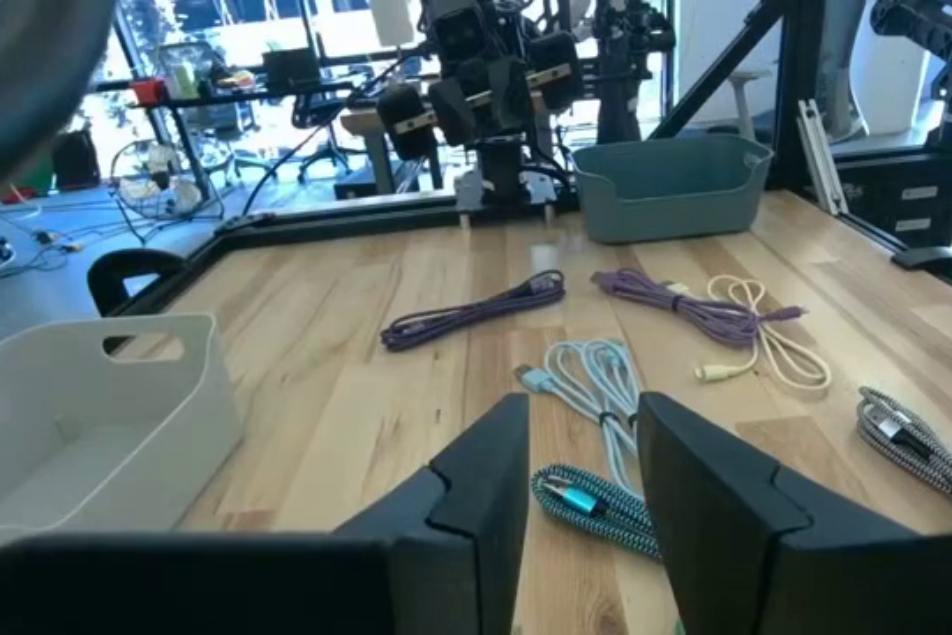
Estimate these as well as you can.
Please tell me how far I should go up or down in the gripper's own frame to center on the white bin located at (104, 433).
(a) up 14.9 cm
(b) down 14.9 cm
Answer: (b)
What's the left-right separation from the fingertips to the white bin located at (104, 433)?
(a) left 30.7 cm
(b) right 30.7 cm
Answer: (a)
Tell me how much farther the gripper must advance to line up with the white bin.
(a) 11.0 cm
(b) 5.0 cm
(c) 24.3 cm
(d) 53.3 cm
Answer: (c)
